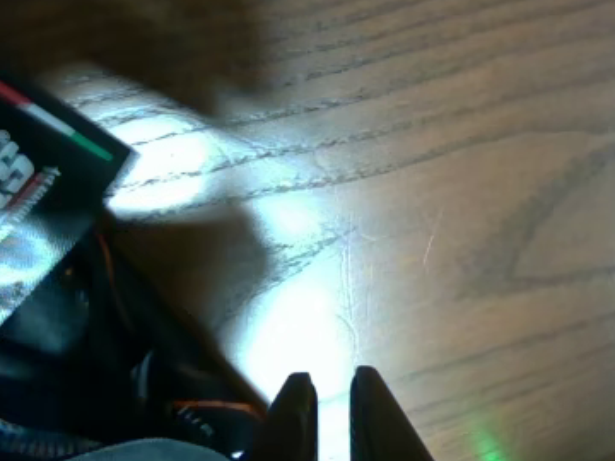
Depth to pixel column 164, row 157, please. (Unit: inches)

Depth: 4.7 in.

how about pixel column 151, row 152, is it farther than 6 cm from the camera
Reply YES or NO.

YES

